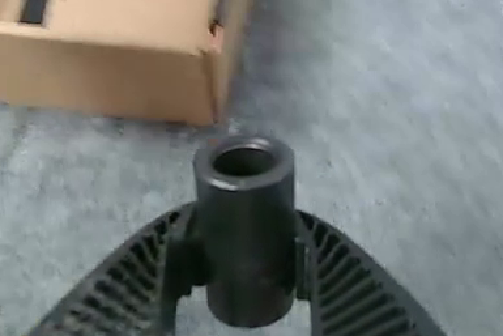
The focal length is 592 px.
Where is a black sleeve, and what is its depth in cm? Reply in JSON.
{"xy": [245, 216], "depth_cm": 11.5}
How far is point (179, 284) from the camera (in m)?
0.118
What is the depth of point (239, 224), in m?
0.116
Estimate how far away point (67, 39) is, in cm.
27.4
